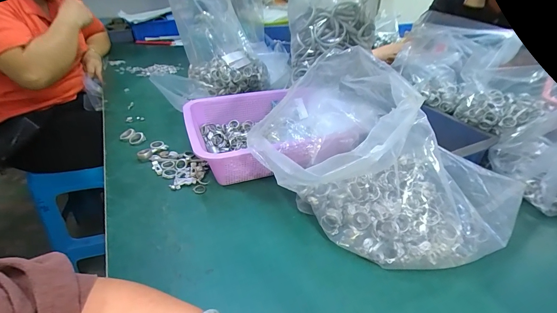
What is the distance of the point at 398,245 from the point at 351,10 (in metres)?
0.533

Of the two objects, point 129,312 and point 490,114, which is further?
point 490,114

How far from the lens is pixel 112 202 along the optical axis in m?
0.433

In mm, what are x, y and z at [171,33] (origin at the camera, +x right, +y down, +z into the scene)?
(-434, -500, 1164)

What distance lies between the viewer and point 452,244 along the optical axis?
0.351 meters

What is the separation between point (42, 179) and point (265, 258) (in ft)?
2.853

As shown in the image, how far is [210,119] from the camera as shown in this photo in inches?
22.19

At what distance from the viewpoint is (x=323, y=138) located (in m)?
0.442

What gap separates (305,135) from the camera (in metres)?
0.432

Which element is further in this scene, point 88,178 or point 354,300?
point 88,178

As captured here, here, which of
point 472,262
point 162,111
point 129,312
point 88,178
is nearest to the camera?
point 129,312

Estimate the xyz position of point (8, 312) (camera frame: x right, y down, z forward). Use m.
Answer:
(-0.184, 0.106, 0.194)

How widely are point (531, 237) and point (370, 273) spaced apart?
246 millimetres

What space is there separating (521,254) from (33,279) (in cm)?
52.5

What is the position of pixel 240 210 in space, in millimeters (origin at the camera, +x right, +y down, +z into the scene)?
(-57, 81, 424)

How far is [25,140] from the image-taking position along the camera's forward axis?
771 mm

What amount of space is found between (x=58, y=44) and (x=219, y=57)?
0.339 meters

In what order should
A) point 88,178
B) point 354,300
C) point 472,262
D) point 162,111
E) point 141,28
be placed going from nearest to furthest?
point 354,300, point 472,262, point 162,111, point 88,178, point 141,28

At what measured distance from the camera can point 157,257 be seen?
1.173ft

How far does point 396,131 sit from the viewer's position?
0.287 metres

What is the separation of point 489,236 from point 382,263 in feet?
0.498

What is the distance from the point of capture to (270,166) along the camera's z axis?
1.170 ft

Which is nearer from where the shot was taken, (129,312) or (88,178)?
(129,312)
